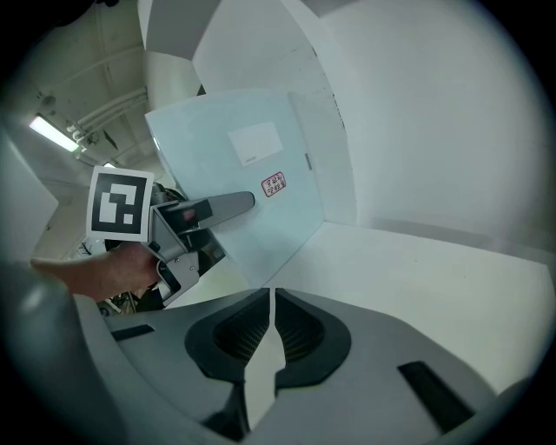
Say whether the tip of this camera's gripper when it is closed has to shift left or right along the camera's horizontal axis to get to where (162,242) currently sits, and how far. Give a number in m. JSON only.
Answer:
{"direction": "left", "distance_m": 0.105}

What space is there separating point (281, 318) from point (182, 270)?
12.9 cm

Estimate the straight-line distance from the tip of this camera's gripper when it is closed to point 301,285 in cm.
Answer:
14.0

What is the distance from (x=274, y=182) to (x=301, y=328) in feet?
0.66

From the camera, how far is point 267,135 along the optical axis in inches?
7.46

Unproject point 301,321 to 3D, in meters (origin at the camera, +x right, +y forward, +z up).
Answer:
(0.016, 0.070, -0.062)

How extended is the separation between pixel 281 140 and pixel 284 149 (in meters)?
0.02

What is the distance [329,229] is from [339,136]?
20.9 centimetres

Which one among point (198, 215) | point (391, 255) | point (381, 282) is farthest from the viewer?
point (391, 255)

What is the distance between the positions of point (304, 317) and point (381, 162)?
0.43 m

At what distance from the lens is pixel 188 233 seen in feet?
0.46

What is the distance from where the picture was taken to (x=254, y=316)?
3.20 inches

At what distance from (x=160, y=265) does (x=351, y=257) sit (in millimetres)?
303

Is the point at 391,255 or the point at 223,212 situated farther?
the point at 391,255

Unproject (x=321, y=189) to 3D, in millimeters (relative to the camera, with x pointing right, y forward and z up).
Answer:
(107, 300, 78)

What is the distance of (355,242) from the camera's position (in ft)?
0.83

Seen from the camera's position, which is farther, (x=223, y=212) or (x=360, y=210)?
(x=360, y=210)

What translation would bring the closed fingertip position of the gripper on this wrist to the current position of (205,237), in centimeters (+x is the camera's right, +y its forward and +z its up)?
(-9.1, 6.2, 3.2)

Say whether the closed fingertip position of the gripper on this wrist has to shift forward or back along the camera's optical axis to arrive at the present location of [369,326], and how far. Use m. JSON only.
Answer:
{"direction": "back", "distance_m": 0.060}

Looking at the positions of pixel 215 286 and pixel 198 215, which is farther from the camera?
pixel 215 286

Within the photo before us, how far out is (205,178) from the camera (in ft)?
0.49

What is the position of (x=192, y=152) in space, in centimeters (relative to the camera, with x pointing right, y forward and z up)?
(-10.0, 13.1, 8.4)

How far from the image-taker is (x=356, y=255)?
228 millimetres

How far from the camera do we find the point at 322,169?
26.4cm

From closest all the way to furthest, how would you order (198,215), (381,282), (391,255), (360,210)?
1. (198,215)
2. (381,282)
3. (391,255)
4. (360,210)

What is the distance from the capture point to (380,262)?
0.19 meters

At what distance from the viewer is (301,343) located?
0.226 ft
